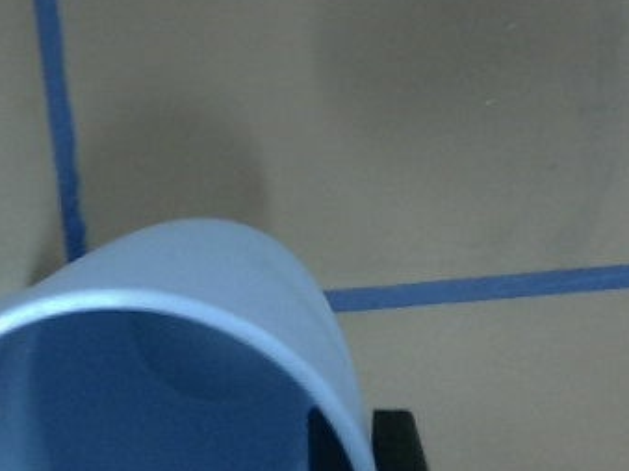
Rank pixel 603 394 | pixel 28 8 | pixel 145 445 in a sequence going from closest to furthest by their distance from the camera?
pixel 145 445, pixel 28 8, pixel 603 394

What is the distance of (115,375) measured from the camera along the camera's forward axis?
0.778ft

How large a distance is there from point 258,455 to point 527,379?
161 mm

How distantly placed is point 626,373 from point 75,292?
26.9 cm

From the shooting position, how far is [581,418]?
35.4 cm

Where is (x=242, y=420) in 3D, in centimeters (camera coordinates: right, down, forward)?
(-2.0, 5.0, 23.9)

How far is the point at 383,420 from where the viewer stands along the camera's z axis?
157mm

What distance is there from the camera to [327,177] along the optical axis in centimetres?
33.8

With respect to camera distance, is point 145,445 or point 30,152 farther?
point 30,152

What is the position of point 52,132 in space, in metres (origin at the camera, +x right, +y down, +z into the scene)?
(-0.103, -0.041, 0.336)

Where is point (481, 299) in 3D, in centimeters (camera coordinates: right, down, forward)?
(6.6, 2.5, 34.5)

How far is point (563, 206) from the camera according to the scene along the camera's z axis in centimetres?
33.8

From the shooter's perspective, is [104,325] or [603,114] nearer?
[104,325]

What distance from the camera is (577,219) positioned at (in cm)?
33.9

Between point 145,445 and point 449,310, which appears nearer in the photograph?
point 145,445

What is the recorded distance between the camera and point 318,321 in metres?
0.20

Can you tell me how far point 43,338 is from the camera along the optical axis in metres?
0.20

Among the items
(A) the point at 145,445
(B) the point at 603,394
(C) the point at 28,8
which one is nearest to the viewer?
(A) the point at 145,445

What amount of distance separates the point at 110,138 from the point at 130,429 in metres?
0.14

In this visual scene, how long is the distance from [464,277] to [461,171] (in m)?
0.04

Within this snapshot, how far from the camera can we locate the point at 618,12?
1.060 feet

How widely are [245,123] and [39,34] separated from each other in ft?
0.29

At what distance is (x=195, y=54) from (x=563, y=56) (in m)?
0.14
